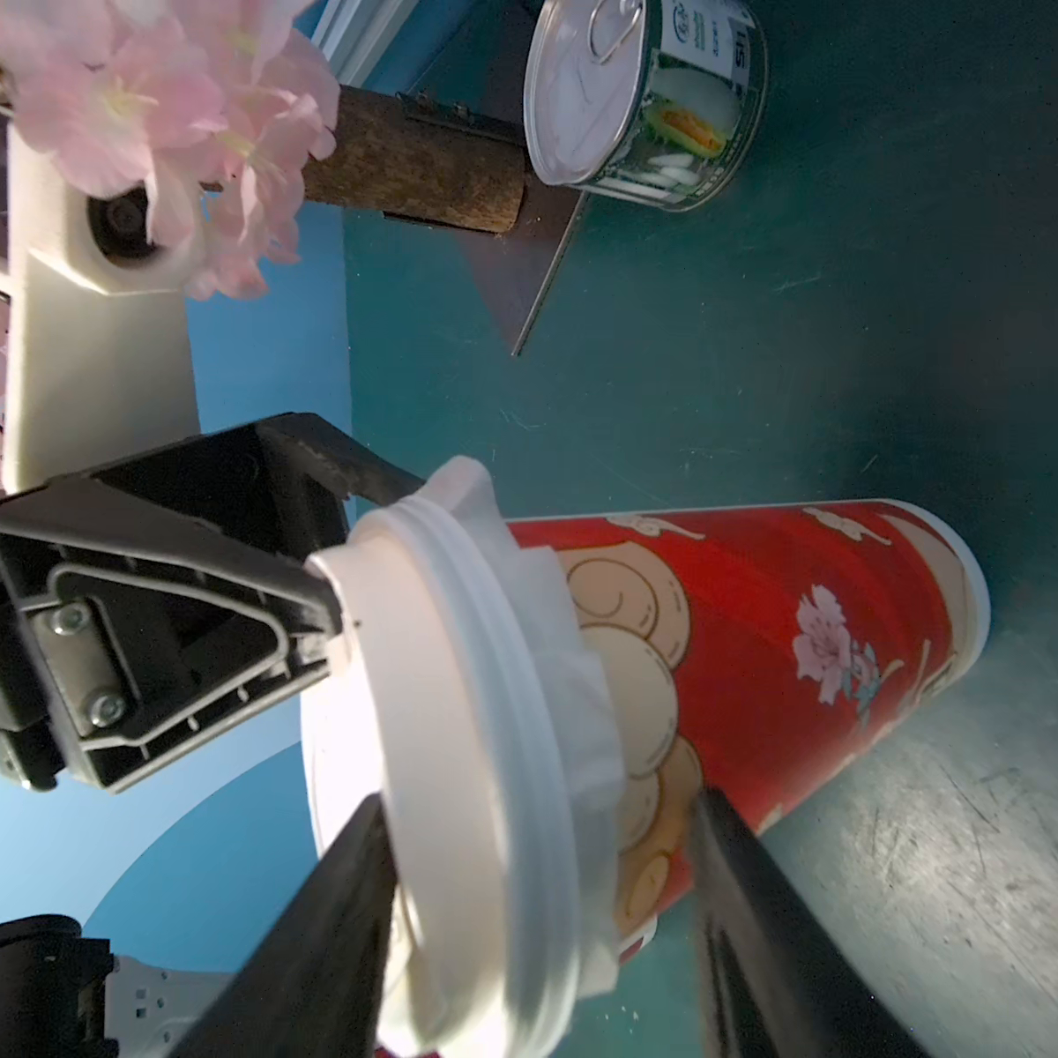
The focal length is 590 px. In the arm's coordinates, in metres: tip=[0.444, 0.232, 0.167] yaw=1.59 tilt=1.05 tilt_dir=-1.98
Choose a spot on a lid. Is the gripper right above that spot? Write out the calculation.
Lid: pixel (591, 34)
Where the gripper would land: (909, 688)
Offset right in the image ≈ -0.112 m
Offset up in the image ≈ 0.201 m
Image right, in the arm's axes = (cos(yaw), sin(yaw)) = (cos(1.59), sin(1.59)) = (-0.019, 1.000)
Image up, in the arm's axes = (-sin(yaw), cos(yaw)) = (-1.000, -0.019)
Move = offset right · image right + offset up · image up = -0.112 · (-0.019, 1.000) + 0.201 · (-1.000, -0.019) = (-0.199, -0.116) m
Goal = tip + move = (0.444, 0.232) + (-0.199, -0.116) = (0.245, 0.116) m
Length of the move = √((-0.199)² + (-0.116)²) = 0.230 m
Lined up (within 0.02 m)? 0.230 ≥ 0.02, so no
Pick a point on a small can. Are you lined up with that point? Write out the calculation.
Small can: pixel (644, 85)
Where the gripper would land: (909, 688)
Offset right in the image ≈ -0.085 m
Offset up in the image ≈ 0.173 m
Image right, in the arm's axes = (cos(yaw), sin(yaw)) = (cos(1.59), sin(1.59)) = (-0.019, 1.000)
Image up, in the arm's axes = (-sin(yaw), cos(yaw)) = (-1.000, -0.019)
Move = offset right · image right + offset up · image up = -0.085 · (-0.019, 1.000) + 0.173 · (-1.000, -0.019) = (-0.171, -0.088) m
Goal = tip + move = (0.444, 0.232) + (-0.171, -0.088) = (0.273, 0.144) m
Length of the move = √((-0.171)² + (-0.088)²) = 0.192 m
Lined up (within 0.02 m)? 0.192 ≥ 0.02, so no
